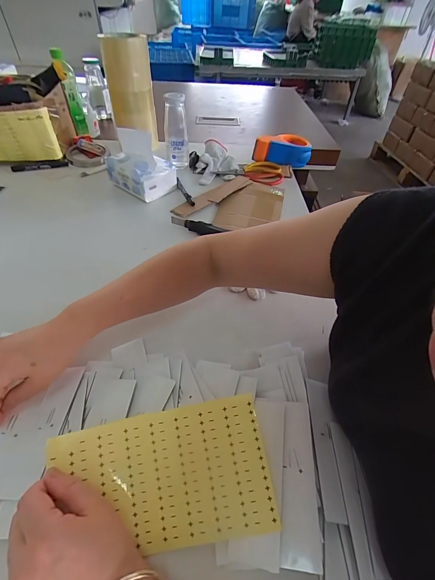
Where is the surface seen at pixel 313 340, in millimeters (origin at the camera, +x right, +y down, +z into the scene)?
(142, 75, 423)

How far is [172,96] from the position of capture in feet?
2.191

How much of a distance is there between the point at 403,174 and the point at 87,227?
2480 mm

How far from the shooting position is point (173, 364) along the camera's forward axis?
0.367 metres

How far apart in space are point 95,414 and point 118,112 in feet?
2.555

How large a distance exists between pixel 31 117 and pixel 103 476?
764mm

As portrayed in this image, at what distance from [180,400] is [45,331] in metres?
0.168

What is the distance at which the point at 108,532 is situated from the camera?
0.768 feet

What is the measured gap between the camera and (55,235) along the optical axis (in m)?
0.576

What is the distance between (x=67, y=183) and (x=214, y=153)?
38.3 cm

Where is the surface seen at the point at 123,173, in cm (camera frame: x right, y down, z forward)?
(-21.0, -26.0, 64.1)

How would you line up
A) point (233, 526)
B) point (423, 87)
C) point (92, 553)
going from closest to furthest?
point (92, 553) < point (233, 526) < point (423, 87)

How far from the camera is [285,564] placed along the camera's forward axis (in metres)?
0.237

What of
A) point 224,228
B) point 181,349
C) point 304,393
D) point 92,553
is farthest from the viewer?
point 224,228

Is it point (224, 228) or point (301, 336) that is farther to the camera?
point (224, 228)

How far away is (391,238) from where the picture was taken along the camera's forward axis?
9.18 inches

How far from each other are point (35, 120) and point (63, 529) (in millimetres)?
794

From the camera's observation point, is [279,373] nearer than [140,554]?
No

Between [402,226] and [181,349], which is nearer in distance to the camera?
[402,226]

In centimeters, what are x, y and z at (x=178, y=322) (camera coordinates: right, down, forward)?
(-5.9, 4.9, 43.5)

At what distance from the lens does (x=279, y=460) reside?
11.19 inches

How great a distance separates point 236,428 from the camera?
28.1 centimetres

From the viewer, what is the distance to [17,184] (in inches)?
26.71
